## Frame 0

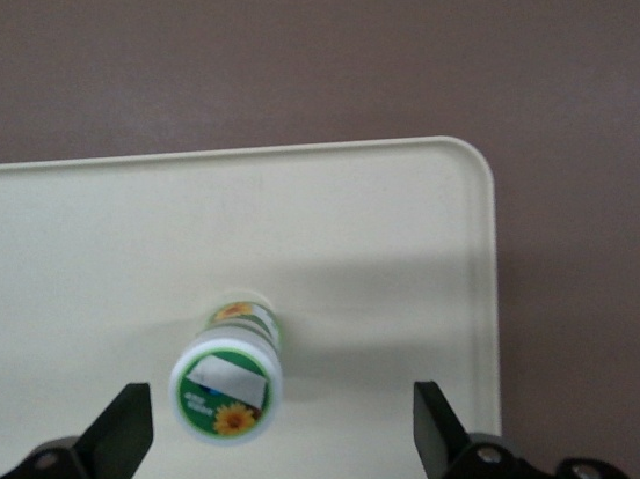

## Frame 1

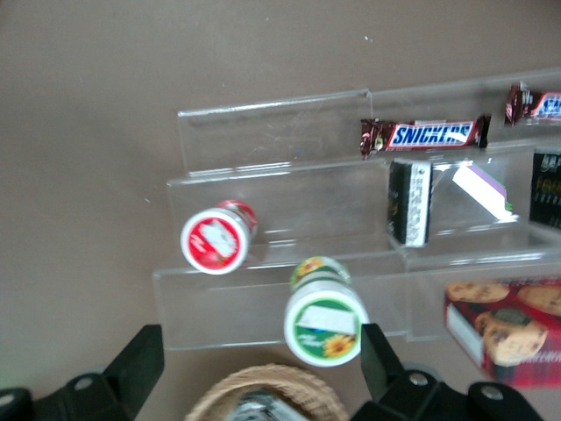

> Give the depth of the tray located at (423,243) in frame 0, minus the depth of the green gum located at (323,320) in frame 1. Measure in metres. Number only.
0.084
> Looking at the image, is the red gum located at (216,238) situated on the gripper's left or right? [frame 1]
left
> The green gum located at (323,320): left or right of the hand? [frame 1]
right
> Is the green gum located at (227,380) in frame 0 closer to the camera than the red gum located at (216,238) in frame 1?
yes
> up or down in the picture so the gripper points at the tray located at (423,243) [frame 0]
up
